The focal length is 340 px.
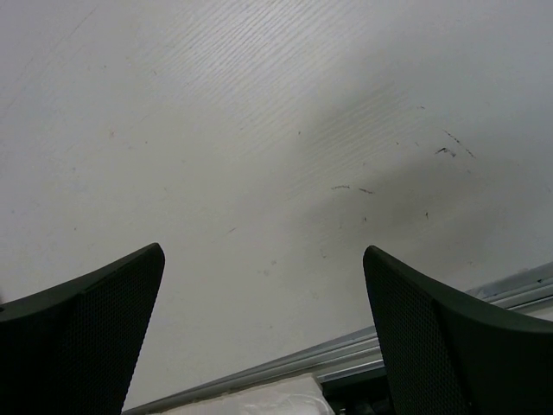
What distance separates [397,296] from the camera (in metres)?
0.107

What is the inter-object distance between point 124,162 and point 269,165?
147 millimetres

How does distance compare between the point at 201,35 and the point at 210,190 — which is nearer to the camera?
the point at 201,35

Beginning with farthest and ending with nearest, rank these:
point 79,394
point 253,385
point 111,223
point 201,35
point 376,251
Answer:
point 253,385
point 111,223
point 201,35
point 376,251
point 79,394

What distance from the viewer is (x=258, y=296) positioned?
1.171 feet

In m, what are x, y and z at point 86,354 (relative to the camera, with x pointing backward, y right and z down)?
(-0.091, -0.052, 0.039)

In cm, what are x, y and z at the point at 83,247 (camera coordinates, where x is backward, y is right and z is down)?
(-38.7, -22.3, 4.0)

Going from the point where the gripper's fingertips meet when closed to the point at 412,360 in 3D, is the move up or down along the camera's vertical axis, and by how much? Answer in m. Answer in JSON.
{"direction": "down", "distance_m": 0.025}

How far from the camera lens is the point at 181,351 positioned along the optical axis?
41.4 cm

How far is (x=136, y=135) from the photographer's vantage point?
319mm

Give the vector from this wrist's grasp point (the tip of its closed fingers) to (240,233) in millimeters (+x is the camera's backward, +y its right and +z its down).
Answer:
(-184, -29, 4)

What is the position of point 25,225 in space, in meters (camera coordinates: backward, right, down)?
(-0.394, -0.296, 0.015)

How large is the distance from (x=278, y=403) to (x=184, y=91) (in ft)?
1.181

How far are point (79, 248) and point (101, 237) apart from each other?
38 mm

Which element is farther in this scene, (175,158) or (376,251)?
(175,158)

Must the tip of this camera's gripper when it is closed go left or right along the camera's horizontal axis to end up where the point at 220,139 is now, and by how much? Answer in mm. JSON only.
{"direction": "left", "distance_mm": 44}

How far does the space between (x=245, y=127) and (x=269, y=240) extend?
10.9 cm

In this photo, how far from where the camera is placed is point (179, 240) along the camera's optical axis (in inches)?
13.90

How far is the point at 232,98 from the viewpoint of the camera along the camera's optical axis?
0.286m

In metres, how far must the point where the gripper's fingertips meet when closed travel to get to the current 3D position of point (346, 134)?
0.163

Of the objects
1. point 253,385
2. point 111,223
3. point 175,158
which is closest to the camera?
point 175,158

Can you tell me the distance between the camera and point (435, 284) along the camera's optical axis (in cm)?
9.9

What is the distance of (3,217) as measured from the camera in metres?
0.398

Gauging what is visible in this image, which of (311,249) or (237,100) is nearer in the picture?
(237,100)

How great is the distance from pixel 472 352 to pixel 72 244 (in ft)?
1.392

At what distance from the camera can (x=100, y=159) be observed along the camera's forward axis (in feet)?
1.107

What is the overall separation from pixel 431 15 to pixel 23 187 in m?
0.429
